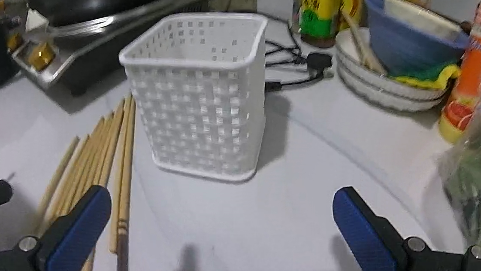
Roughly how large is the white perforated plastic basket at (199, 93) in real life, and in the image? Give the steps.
True size ≈ 16.3 cm
Opposite edges: (187, 13), (225, 182)
Size in the image = √((225 − 187)² + (182 − 13)²) = 173 px
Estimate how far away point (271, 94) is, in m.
0.33
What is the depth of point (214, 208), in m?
0.21
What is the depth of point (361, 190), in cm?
20.5
